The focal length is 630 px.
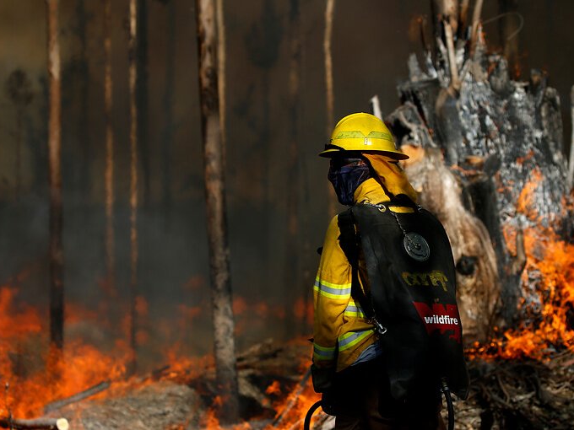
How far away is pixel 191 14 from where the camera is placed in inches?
1391

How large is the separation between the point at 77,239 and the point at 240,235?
8.27 metres

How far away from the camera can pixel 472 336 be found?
27.5 feet

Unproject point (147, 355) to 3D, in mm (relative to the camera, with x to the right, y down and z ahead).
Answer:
(-5576, 5610, 25156)

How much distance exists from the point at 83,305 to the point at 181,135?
1120 centimetres

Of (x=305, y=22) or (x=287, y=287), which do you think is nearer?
(x=287, y=287)

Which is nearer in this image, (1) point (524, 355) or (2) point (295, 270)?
(1) point (524, 355)

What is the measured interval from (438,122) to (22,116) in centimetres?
2886

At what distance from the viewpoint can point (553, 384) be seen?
7273 mm

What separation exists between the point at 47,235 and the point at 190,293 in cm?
768

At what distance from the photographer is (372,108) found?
378 inches

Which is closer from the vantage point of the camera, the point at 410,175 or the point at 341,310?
the point at 341,310

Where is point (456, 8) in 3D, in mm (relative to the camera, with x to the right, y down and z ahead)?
(2748, -3351, 10219)

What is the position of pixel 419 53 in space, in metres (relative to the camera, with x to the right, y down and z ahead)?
(6.16, -7.49, 29.17)

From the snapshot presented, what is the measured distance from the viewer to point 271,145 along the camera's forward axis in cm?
3353

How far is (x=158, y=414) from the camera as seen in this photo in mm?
11147

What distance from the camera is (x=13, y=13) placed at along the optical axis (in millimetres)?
29738

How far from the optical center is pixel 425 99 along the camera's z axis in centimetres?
995

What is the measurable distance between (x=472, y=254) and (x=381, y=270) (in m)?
5.78

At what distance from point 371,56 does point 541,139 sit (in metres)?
21.7

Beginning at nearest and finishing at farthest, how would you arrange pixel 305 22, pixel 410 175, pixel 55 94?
pixel 410 175 < pixel 55 94 < pixel 305 22

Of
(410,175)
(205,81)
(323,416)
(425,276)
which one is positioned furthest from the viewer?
(205,81)

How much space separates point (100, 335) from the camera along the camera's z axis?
2602 cm
